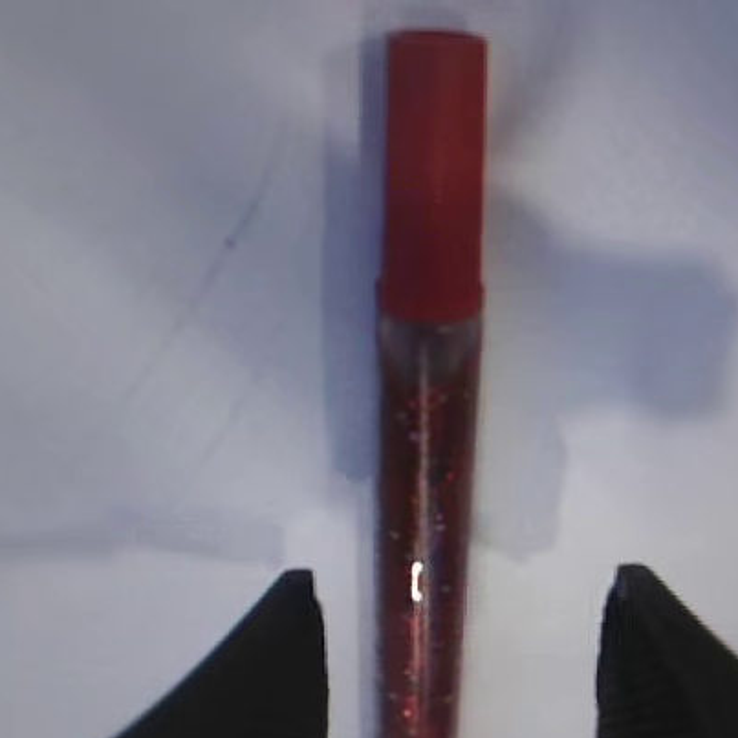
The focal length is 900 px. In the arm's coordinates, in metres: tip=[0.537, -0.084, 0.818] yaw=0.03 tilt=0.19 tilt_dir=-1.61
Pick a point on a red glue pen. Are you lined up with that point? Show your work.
Red glue pen: pixel (436, 68)
Going straight down, the gripper lands at: (458, 532)
Offset right in the image ≈ -0.003 m
Offset up in the image ≈ 0.063 m
Image right, in the arm's axes = (cos(yaw), sin(yaw)) = (cos(0.03), sin(0.03)) = (1.000, 0.030)
Image up, in the arm's axes = (-sin(yaw), cos(yaw)) = (-0.030, 1.000)
Move = offset right × image right + offset up × image up = -0.003 × (1.000, 0.030) + 0.063 × (-0.030, 1.000) = (-0.005, 0.063) m
Goal = tip + move = (0.537, -0.084) + (-0.005, 0.063) = (0.532, -0.021) m
Distance to move = √((-0.005)² + 0.063²) = 0.063 m
Lined up (within 0.02 m)? 0.063 ≥ 0.02, so no
